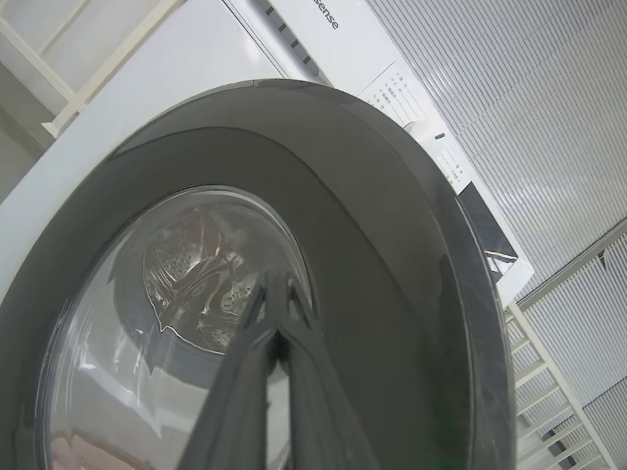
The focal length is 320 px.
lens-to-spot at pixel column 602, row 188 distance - 1.66 meters
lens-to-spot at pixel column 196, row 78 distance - 0.38 meters
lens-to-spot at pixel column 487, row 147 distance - 1.55 meters
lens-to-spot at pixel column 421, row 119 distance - 0.44 meters
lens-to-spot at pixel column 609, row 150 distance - 1.61 meters
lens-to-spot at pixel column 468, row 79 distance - 1.48 meters
